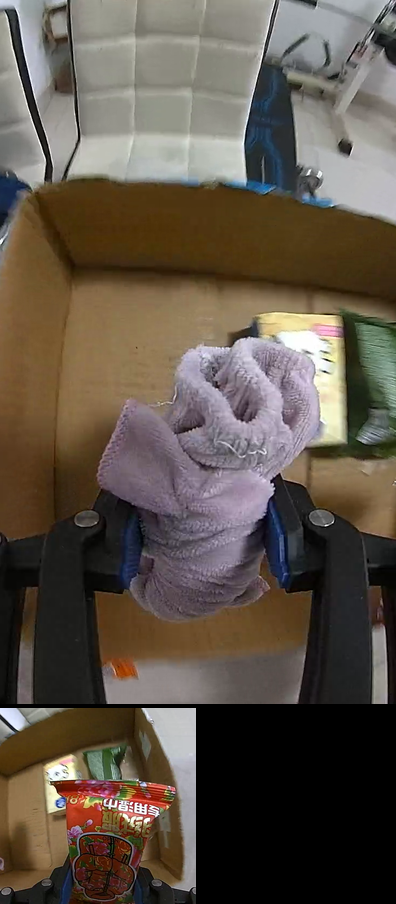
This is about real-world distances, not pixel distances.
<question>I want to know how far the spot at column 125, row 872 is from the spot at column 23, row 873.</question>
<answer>Just about 26.1cm.</answer>
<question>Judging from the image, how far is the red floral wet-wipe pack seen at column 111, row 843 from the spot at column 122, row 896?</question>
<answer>roughly 4.4cm</answer>
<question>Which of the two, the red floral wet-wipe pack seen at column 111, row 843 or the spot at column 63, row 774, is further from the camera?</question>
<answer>It would be the spot at column 63, row 774.</answer>
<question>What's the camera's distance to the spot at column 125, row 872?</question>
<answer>Its depth is about 7.9cm.</answer>
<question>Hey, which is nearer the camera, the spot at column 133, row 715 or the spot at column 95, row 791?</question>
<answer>The closer one is the spot at column 95, row 791.</answer>
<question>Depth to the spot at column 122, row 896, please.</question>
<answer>8.3cm or so.</answer>
